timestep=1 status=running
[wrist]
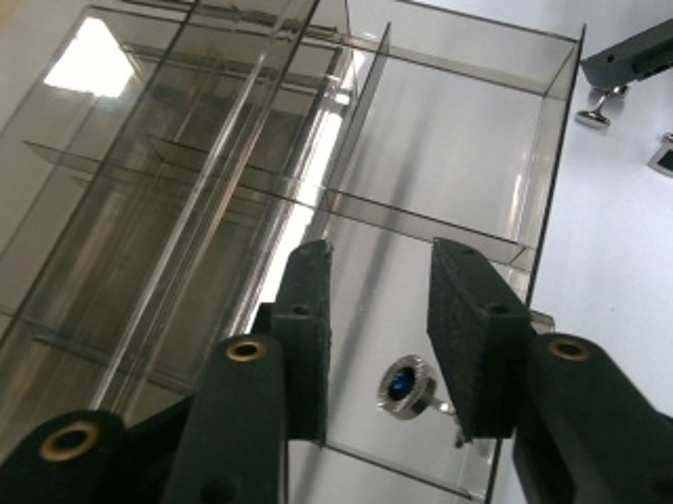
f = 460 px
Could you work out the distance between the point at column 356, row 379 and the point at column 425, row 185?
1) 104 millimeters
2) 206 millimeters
1
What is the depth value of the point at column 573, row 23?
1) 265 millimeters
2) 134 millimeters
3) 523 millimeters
1
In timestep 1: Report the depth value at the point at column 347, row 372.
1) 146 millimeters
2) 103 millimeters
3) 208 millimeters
3
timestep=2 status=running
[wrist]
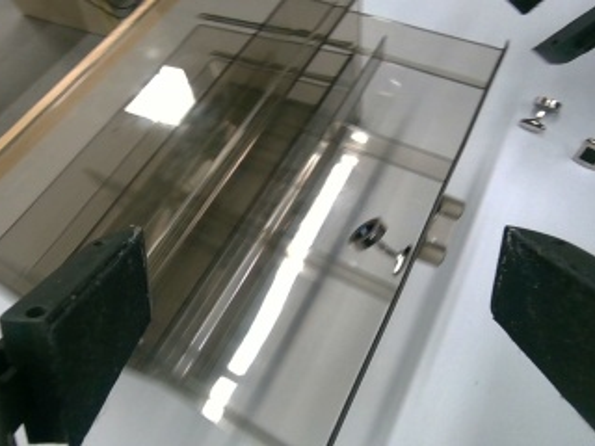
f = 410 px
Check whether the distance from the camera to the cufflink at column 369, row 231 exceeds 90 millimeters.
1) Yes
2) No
1
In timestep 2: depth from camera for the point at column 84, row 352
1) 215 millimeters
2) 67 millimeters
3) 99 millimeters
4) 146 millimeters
2
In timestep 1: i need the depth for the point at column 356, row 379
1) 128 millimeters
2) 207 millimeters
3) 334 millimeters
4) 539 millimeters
2
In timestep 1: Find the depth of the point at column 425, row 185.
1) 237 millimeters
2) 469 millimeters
1
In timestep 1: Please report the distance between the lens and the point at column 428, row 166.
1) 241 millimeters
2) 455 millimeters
1
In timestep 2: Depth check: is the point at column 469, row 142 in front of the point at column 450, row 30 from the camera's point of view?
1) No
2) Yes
2
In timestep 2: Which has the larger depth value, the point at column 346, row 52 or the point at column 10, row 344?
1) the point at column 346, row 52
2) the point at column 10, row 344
1
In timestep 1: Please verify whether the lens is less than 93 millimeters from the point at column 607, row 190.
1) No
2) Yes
1
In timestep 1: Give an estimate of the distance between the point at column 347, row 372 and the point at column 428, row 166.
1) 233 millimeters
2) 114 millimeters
2
